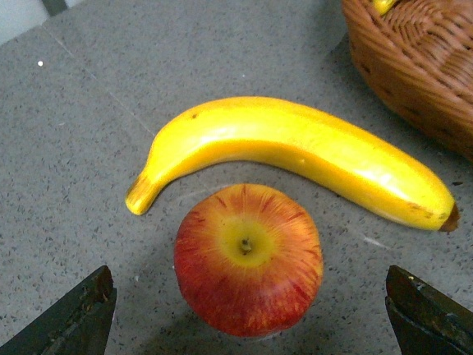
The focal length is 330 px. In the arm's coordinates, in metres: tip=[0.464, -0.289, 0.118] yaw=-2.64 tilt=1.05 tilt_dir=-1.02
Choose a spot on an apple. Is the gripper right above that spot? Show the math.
Apple: pixel (249, 260)
Where the gripper would land: (241, 294)
Gap right in the picture ≈ 0.004 m
Gap up in the picture ≈ 0.014 m
Picture right, in the arm's axes = (cos(yaw), sin(yaw)) = (cos(-2.64), sin(-2.64)) = (-0.877, -0.481)
Picture up, in the arm's axes = (-sin(yaw), cos(yaw)) = (0.481, -0.877)
Move = gap right * picture right + gap up * picture up = 0.004 * (-0.877, -0.481) + 0.014 * (0.481, -0.877) = (0.003, -0.014) m
New position = tip + move = (0.464, -0.289) + (0.003, -0.014) = (0.467, -0.303) m
Length of the move = sqrt(0.003^2 + (-0.014)^2) = 0.014 m
Lined up (within 0.02 m)? 0.014 < 0.02, so yes
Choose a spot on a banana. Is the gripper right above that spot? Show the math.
Banana: pixel (291, 136)
Where the gripper would land: (241, 294)
Gap right in the picture ≈ 0.033 m
Gap up in the picture ≈ 0.099 m
Picture right, in the arm's axes = (cos(yaw), sin(yaw)) = (cos(-2.64), sin(-2.64)) = (-0.877, -0.481)
Picture up, in the arm's axes = (-sin(yaw), cos(yaw)) = (0.481, -0.877)
Move = gap right * picture right + gap up * picture up = 0.033 * (-0.877, -0.481) + 0.099 * (0.481, -0.877) = (0.019, -0.103) m
New position = tip + move = (0.464, -0.289) + (0.019, -0.103) = (0.483, -0.392) m
Length of the move = sqrt(0.019^2 + (-0.103)^2) = 0.105 m
Lined up (within 0.02 m)? 0.105 >= 0.02, so no
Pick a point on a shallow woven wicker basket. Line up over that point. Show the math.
Shallow woven wicker basket: pixel (415, 59)
Where the gripper would land: (241, 294)
Gap right in the picture ≈ 0.098 m
Gap up in the picture ≈ 0.125 m
Picture right, in the arm's axes = (cos(yaw), sin(yaw)) = (cos(-2.64), sin(-2.64)) = (-0.877, -0.481)
Picture up, in the arm's axes = (-sin(yaw), cos(yaw)) = (0.481, -0.877)
Move = gap right * picture right + gap up * picture up = 0.098 * (-0.877, -0.481) + 0.125 * (0.481, -0.877) = (-0.026, -0.157) m
New position = tip + move = (0.464, -0.289) + (-0.026, -0.157) = (0.438, -0.446) m
Length of the move = sqrt((-0.026)^2 + (-0.157)^2) = 0.159 m
Lined up before moving (within 0.02 m)? 0.159 >= 0.02, so no
